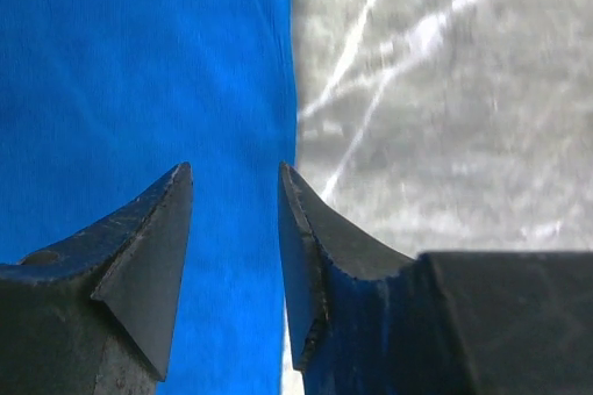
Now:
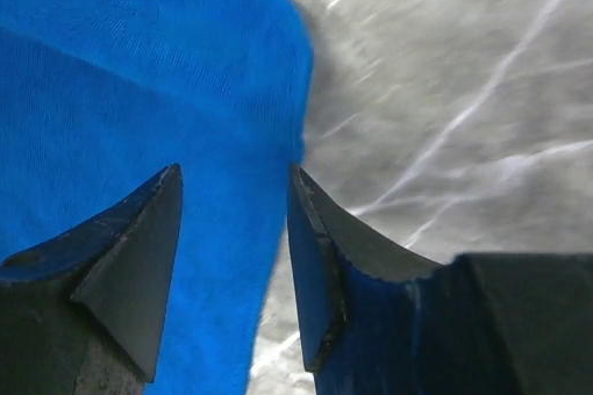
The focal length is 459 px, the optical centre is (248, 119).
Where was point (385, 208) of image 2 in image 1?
[333, 100]
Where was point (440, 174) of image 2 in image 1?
[370, 53]
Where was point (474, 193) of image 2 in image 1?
[405, 61]
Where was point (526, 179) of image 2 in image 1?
[444, 35]
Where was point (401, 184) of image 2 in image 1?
[340, 71]
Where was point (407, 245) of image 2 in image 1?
[362, 128]
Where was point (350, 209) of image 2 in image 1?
[303, 110]
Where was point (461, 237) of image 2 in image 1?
[406, 106]
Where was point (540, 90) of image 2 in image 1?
out of view
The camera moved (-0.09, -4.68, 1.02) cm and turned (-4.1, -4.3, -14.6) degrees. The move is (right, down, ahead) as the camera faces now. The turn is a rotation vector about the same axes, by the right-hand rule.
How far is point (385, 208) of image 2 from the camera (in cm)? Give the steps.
In image 1: (333, 100)
Lens distortion: small
Corrected for the turn = (333, 100) rotated by (4.1, 4.3, 14.6) degrees = (376, 94)
Disparity in y = 94 − 208 = -114 px
Pixels from centre = 94 − 119 = -25 px
Depth = (focal length × move down − pixels from centre × move ahead) ÷ disparity = (459 × (-4.68) − (-25) × 1.02) ÷ (-114) = (-2148.12 − (-25.5)) ÷ (-114) = -2122.62 ÷ (-114) = 18.6 cm
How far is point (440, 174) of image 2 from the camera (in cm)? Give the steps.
In image 1: (370, 53)
Lens distortion: small
Corrected for the turn = (370, 53) rotated by (4.1, 4.3, 14.6) degrees = (426, 56)
Disparity in y = 56 − 174 = -118 px
Pixels from centre = 56 − 119 = -63 px
Depth = (focal length × move down − pixels from centre × move ahead) ÷ disparity = (459 × (-4.68) − (-63) × 1.02) ÷ (-118) = (-2148.12 − (-64.26)) ÷ (-118) = -2083.86 ÷ (-118) = 17.7 cm
